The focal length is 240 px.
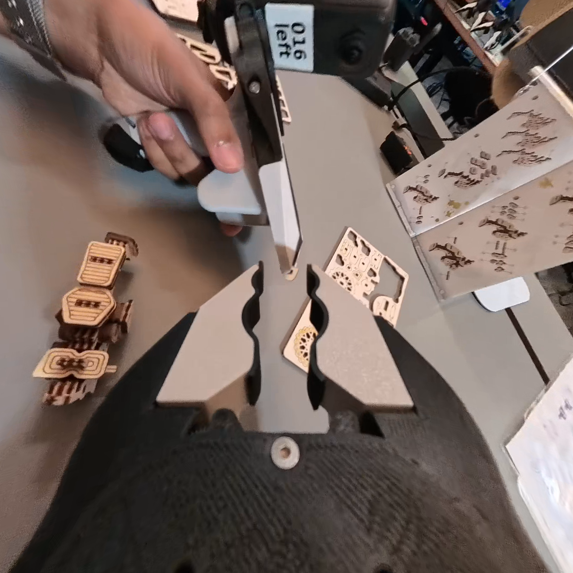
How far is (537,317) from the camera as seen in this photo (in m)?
0.387

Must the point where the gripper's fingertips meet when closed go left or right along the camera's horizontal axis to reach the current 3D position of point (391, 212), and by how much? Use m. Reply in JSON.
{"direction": "right", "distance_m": 0.142}

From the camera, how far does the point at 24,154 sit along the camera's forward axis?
159mm

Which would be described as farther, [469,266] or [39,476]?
[469,266]

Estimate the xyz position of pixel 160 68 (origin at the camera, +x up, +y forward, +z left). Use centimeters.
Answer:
(12.3, 13.6, 7.1)

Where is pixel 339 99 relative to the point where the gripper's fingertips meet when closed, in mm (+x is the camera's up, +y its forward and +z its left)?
(283, 230, -84)

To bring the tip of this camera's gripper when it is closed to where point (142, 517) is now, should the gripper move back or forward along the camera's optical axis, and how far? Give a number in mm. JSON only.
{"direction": "back", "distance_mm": 111}

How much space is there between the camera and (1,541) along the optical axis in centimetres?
10.0

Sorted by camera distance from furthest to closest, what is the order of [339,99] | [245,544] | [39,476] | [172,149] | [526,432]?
[339,99] → [526,432] → [172,149] → [39,476] → [245,544]

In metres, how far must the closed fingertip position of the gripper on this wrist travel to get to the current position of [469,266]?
0.238

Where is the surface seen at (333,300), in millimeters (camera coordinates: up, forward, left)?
(-6, 101, -20)

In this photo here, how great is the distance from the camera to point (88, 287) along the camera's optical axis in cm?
11.4

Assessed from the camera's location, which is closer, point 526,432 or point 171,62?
point 171,62

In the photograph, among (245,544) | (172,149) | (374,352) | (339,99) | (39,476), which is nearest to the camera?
(245,544)

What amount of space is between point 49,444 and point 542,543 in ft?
1.290

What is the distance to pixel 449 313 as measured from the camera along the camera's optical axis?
0.292m

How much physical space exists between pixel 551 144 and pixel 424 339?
22.8cm

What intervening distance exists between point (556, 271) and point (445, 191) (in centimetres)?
318.1

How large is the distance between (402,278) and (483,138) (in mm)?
182

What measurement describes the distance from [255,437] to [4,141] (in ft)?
0.793

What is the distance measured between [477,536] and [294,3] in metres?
0.240

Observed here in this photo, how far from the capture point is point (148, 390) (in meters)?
0.066

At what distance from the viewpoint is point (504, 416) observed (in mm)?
262

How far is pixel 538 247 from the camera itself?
0.235 m

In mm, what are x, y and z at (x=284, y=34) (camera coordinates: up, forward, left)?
(169, 161, 1)

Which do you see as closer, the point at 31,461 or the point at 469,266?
the point at 31,461

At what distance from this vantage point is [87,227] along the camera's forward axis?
0.520 feet
